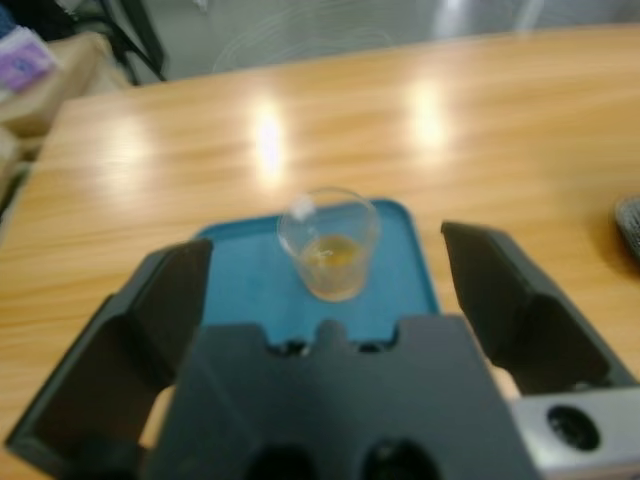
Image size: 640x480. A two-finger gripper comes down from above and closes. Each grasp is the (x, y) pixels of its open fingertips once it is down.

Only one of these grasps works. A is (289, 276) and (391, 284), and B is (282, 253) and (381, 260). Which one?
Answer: B

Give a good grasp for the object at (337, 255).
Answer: [[283, 257], [383, 239]]

